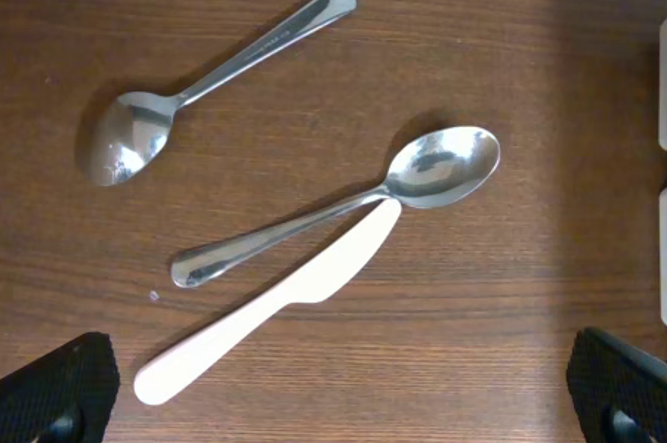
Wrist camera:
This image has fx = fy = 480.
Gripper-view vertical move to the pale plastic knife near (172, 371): down
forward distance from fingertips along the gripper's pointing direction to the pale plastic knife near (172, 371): 4.8 inches
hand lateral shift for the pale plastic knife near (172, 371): left 3.8 inches
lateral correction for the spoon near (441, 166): right
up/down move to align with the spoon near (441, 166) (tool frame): down 1.5 inches
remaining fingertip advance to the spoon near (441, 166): 7.3 inches
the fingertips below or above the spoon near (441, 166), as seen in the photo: below
